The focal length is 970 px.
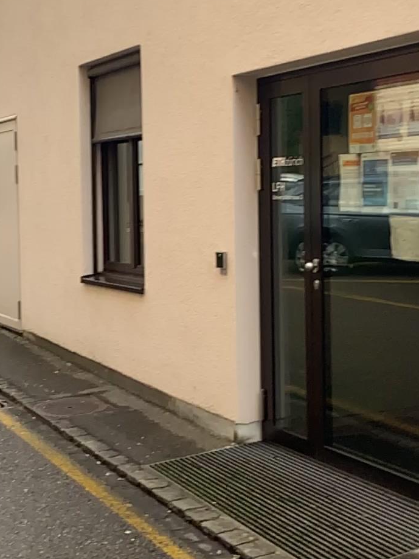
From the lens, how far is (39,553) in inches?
165

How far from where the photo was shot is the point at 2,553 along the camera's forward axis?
416 centimetres

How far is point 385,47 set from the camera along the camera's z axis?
462cm

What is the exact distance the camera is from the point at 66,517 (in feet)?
15.2

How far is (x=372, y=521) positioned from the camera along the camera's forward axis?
4.46 m

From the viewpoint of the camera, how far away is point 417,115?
181 inches

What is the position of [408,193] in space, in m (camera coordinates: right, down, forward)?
(0.95, -0.41, 4.69)

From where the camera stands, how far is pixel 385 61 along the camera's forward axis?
15.6 ft

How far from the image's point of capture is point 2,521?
454 centimetres

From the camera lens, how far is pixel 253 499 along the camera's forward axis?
4.84m
